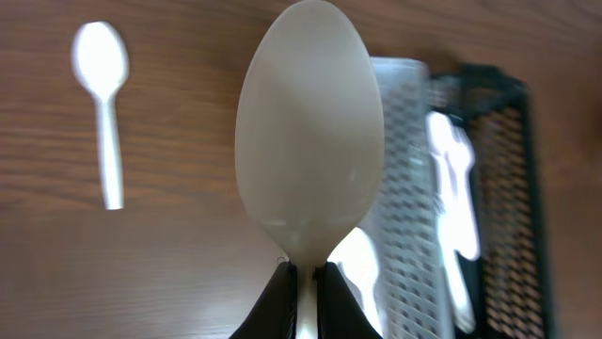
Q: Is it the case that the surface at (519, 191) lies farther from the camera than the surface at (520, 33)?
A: No
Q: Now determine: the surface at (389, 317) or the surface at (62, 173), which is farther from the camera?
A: surface at (389, 317)
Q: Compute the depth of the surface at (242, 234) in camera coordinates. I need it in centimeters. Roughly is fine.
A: 31
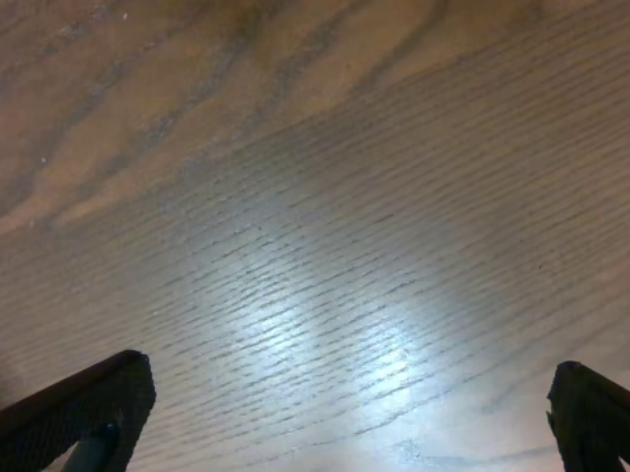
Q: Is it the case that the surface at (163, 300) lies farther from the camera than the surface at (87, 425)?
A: Yes
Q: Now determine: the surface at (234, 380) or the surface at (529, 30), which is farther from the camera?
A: surface at (234, 380)
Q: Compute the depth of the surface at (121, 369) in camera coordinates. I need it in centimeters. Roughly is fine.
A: 9
